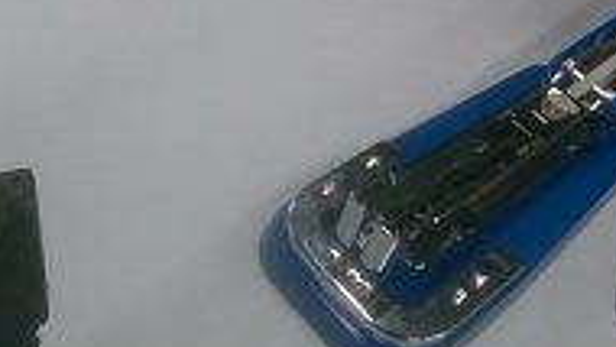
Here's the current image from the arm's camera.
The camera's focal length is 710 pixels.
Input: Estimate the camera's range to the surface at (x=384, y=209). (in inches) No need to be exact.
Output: 6 inches
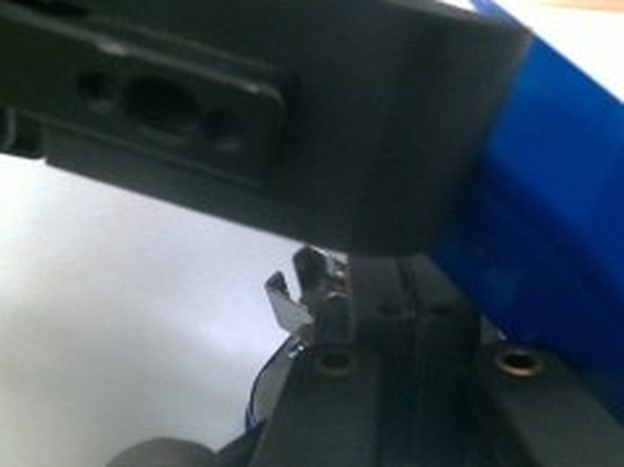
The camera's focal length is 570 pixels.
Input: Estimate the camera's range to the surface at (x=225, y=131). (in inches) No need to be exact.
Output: 2 inches
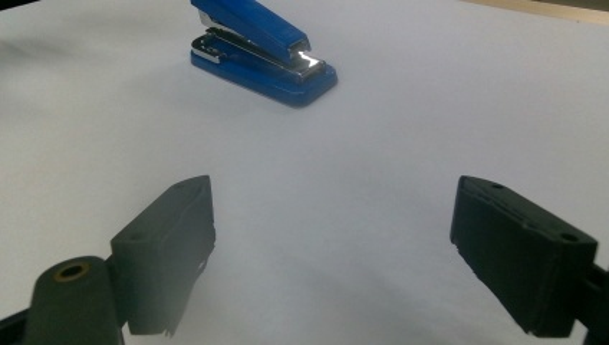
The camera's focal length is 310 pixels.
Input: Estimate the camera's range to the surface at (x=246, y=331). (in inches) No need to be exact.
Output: 5 inches
